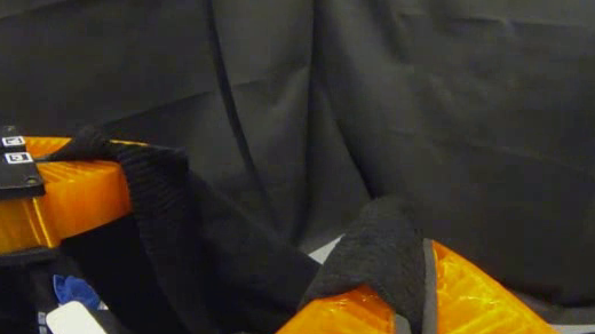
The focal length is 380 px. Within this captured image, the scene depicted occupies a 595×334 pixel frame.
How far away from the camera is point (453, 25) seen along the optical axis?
724mm

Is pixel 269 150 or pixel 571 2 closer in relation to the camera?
pixel 571 2

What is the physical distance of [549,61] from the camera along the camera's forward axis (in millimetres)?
567

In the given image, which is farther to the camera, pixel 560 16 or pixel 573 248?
pixel 573 248

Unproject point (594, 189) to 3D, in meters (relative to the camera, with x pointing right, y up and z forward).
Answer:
(0.587, -0.088, 0.570)

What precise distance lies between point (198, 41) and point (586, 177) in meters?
1.009

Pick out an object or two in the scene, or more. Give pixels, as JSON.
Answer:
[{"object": "black garment", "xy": [187, 219]}]

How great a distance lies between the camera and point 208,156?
3.362 ft

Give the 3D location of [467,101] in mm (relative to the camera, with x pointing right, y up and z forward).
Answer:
(385, 165, 755)

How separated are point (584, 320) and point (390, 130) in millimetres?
834

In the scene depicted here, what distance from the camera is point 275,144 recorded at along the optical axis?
1095mm

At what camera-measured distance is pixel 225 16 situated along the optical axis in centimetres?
90.4

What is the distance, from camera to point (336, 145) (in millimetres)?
1184

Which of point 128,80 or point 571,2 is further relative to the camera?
point 128,80

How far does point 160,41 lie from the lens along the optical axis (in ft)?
2.849

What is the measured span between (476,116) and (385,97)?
27.6cm

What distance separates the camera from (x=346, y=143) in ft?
3.829

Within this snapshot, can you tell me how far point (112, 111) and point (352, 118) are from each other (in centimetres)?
69.5
